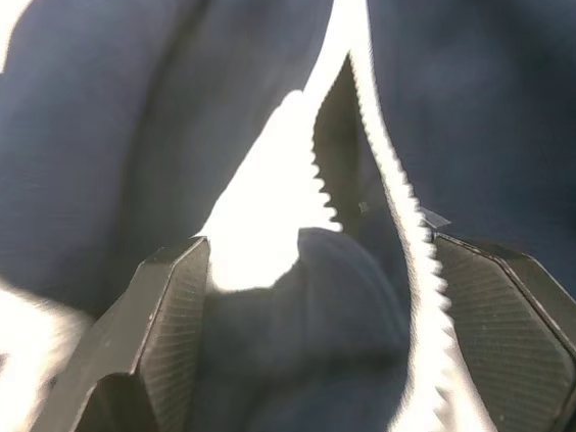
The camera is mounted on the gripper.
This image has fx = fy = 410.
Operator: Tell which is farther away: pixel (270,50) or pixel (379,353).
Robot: pixel (270,50)
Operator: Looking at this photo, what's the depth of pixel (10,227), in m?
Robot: 0.076
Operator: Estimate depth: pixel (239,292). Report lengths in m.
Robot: 0.096
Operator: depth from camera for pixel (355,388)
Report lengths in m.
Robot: 0.077
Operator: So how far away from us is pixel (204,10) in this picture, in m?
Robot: 0.136
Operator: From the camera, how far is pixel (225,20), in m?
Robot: 0.136
